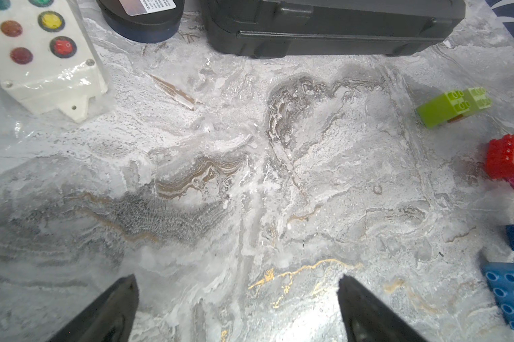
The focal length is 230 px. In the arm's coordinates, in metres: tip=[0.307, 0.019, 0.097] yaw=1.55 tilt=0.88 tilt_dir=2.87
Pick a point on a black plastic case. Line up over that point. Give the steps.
Black plastic case: at (270, 14)
Going straight down, the gripper lands at: (204, 276)
Error right in the picture: about 0.041 m
Error up in the picture: about 0.203 m
Picture right, in the arm's axes = (cos(yaw), sin(yaw)) = (cos(1.55), sin(1.55)) = (0.021, 1.000)
Picture up, in the arm's axes = (-sin(yaw), cos(yaw)) = (-1.000, 0.021)
Move = error right * picture right + error up * picture up = 0.041 * (0.021, 1.000) + 0.203 * (-1.000, 0.021) = (-0.202, 0.045) m
Goal = tip + move = (0.307, 0.019) + (-0.202, 0.045) = (0.105, 0.064) m
Distance to move = sqrt((-0.202)^2 + 0.045^2) = 0.207 m
Lined up already (within 0.02 m)? 0.207 >= 0.02, so no
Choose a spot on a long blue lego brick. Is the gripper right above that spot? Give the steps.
Long blue lego brick: at (506, 288)
Going straight down, the gripper lands at: (204, 276)
Error right in the picture: about 0.329 m
Error up in the picture: about -0.018 m
Picture right, in the arm's axes = (cos(yaw), sin(yaw)) = (cos(1.55), sin(1.55)) = (0.021, 1.000)
Picture up, in the arm's axes = (-sin(yaw), cos(yaw)) = (-1.000, 0.021)
Move = error right * picture right + error up * picture up = 0.329 * (0.021, 1.000) + (-0.018) * (-1.000, 0.021) = (0.025, 0.329) m
Goal = tip + move = (0.307, 0.019) + (0.025, 0.329) = (0.332, 0.348) m
Distance to move = sqrt(0.025^2 + 0.329^2) = 0.330 m
Lined up (within 0.02 m)? 0.330 >= 0.02, so no
